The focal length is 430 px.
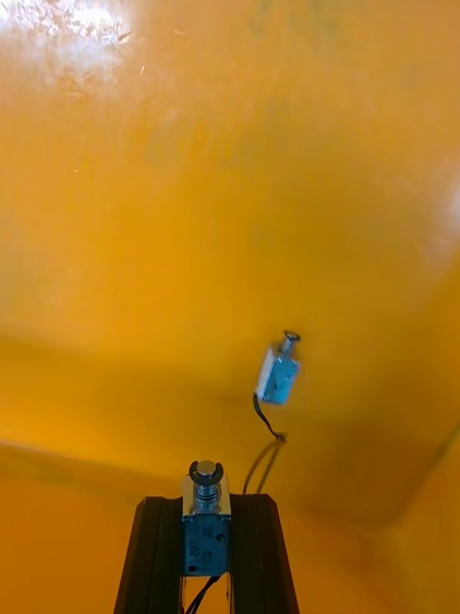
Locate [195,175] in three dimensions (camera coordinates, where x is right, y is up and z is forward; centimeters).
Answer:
(-1.1, 4.2, 13.5)

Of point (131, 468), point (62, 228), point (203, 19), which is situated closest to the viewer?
point (203, 19)

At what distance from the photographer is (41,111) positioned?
124 millimetres

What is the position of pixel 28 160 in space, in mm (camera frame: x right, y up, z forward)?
(-62, 45, 129)

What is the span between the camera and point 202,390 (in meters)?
0.169

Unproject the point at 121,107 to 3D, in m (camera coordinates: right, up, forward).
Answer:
(-0.032, 0.059, 0.125)

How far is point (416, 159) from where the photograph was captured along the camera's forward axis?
0.138m

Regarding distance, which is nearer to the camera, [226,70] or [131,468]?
[226,70]

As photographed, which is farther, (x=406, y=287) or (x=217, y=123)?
(x=406, y=287)

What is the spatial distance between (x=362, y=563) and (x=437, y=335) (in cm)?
10.9

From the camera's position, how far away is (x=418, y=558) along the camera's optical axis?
0.627 ft

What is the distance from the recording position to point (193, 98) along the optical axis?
0.413 feet

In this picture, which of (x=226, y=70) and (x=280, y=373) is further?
(x=280, y=373)

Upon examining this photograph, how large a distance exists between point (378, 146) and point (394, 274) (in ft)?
0.146

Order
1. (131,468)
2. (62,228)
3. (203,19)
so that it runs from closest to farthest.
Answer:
(203,19) → (62,228) → (131,468)

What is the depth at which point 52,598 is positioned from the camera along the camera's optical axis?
13.4cm

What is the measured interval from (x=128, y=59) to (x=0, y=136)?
4.5 centimetres

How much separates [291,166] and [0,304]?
0.111 meters

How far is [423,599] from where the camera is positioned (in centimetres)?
18.0

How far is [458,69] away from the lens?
12.8 centimetres

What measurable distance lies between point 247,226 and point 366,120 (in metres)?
0.048

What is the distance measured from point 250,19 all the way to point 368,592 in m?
0.215

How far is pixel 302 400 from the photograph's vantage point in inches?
6.87
